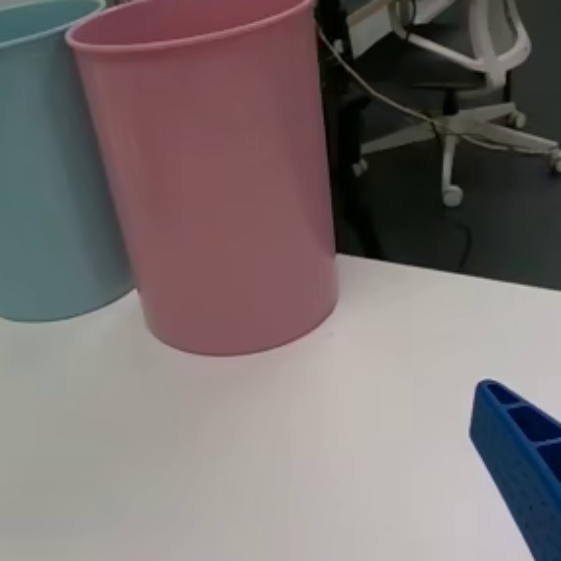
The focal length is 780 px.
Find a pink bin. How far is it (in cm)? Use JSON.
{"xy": [212, 146], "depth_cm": 45.9}
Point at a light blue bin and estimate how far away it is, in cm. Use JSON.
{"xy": [10, 134], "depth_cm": 54.3}
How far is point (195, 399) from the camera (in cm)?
49.2
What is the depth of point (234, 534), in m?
0.390
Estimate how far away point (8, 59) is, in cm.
52.0
